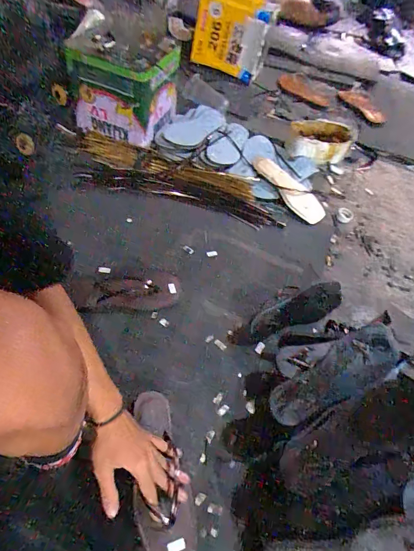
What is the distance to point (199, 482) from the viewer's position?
547 millimetres

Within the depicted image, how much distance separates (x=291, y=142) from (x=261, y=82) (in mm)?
393

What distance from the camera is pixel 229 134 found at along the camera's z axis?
1.033 m

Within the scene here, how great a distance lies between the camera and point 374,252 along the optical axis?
3.010 ft

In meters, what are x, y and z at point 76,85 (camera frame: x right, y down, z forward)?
(-0.344, -0.503, 0.909)

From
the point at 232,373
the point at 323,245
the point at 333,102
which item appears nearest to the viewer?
the point at 232,373

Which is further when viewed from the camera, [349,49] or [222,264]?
[349,49]

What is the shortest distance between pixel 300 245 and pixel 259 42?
0.797 metres

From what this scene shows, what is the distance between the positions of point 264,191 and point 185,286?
40.5cm

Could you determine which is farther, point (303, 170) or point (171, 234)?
point (303, 170)

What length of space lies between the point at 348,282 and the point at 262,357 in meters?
0.327

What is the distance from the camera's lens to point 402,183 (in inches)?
44.65

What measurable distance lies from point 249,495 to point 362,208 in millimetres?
846

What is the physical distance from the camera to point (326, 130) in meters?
1.118

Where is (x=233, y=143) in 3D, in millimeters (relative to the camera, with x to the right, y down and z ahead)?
(78, -393, 1021)

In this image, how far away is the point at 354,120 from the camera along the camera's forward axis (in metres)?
1.339

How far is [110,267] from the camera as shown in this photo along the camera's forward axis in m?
0.749

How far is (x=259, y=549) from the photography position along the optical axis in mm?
487

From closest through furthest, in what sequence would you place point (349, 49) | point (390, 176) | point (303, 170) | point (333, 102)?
1. point (303, 170)
2. point (390, 176)
3. point (333, 102)
4. point (349, 49)

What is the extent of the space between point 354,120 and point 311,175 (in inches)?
20.02

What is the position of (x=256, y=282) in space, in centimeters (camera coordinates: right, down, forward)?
(11.6, 1.7, 80.5)

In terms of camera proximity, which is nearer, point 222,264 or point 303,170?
point 222,264

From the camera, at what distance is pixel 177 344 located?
0.686 metres
